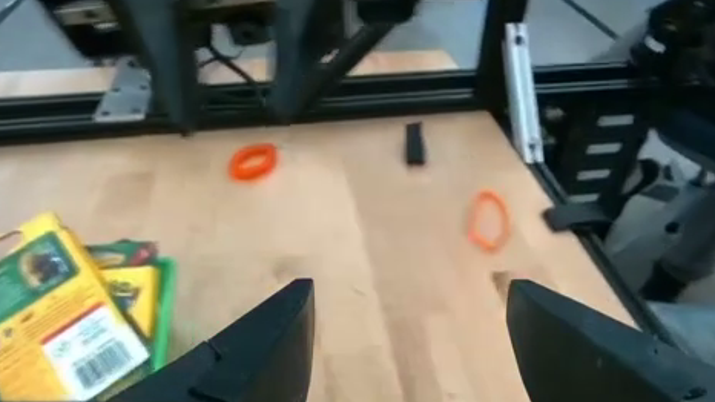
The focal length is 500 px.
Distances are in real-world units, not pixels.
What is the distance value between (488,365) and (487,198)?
0.182 meters

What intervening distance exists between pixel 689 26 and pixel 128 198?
64.9 cm

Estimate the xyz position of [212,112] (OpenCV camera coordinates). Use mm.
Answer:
(-160, -97, 552)

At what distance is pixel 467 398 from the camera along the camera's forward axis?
317 mm

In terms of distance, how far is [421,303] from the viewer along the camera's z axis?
37.7cm

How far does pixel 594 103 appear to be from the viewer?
0.613 m

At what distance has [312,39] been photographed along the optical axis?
0.225 m

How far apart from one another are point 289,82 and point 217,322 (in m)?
0.219

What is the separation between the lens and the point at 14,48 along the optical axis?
8.744ft

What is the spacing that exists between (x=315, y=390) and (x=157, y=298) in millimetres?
116

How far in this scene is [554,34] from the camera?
2.801 m

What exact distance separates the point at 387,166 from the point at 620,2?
11.251 ft

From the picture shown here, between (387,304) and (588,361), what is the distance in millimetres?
306

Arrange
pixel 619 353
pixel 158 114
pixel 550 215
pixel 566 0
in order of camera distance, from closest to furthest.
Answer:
pixel 619 353
pixel 550 215
pixel 158 114
pixel 566 0

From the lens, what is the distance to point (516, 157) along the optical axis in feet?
1.721

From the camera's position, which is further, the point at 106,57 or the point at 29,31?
the point at 29,31

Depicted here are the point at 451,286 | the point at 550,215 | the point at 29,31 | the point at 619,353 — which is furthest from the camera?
the point at 29,31

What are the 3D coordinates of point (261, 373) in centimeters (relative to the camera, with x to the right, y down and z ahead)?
(-1.3, 2.4, 6.8)

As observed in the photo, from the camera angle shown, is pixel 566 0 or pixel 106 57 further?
pixel 566 0

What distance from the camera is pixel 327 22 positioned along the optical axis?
0.233m

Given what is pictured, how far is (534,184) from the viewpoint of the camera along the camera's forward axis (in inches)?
19.28

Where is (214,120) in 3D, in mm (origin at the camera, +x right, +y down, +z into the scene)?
(-157, -88, 550)
